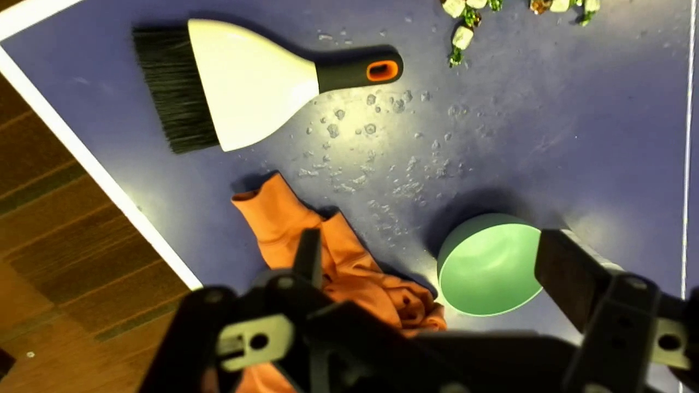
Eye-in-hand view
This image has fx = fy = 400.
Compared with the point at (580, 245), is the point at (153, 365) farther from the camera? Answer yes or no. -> No
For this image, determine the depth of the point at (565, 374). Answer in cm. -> 7.5 cm
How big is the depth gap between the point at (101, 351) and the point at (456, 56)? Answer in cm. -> 119.0 cm
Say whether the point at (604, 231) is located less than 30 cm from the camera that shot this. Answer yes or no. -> No
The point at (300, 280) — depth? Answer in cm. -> 11.8 cm
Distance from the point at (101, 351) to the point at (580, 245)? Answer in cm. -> 199.8 cm
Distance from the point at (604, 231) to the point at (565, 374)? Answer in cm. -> 68.0 cm
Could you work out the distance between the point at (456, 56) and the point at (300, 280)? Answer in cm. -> 43.3 cm
